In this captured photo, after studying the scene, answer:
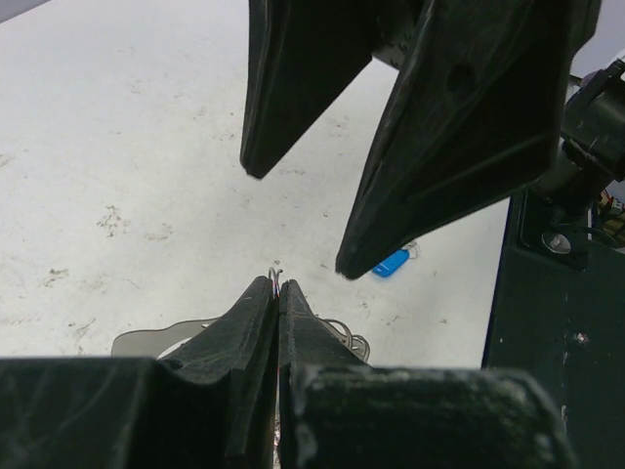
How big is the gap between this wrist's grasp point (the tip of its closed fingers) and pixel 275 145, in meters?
0.073

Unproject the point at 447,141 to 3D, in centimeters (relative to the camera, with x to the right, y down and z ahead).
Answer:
(4.0, -2.8, 12.7)

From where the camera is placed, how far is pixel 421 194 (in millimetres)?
138

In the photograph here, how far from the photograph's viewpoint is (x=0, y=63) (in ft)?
1.646

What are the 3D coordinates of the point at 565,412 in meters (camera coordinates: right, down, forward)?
(0.201, 0.141, 0.340)

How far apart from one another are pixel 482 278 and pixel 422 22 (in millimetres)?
348

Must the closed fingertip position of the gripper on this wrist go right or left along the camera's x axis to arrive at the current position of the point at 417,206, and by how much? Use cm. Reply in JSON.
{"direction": "right", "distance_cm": 4.7}

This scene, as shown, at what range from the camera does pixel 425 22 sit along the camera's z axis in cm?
10.7

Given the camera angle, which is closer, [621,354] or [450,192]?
[450,192]

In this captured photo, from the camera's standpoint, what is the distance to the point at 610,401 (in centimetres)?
35.3

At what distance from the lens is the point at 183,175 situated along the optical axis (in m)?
0.434

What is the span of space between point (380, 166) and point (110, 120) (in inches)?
17.15

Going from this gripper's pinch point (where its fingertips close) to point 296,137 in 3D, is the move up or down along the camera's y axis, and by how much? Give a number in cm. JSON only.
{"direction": "up", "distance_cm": 6.4}

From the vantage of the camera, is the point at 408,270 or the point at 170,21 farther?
the point at 170,21

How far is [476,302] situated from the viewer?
39.6 cm

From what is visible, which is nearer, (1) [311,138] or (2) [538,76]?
(2) [538,76]

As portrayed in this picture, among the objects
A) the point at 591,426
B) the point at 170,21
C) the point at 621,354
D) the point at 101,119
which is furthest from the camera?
the point at 170,21

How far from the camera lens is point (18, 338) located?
0.304 m

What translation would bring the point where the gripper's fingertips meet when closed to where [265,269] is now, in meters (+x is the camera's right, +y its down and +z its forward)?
(-0.031, 0.013, 0.231)

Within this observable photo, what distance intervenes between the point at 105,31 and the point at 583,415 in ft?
2.320

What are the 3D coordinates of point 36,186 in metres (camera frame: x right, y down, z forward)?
(-0.268, -0.047, 0.395)

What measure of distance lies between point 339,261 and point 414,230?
0.093 ft

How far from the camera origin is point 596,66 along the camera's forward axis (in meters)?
0.661

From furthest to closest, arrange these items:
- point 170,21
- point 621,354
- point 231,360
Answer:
point 170,21 > point 621,354 > point 231,360

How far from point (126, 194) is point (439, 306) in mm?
316

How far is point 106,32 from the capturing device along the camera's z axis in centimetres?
58.0

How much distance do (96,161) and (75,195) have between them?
5.0 centimetres
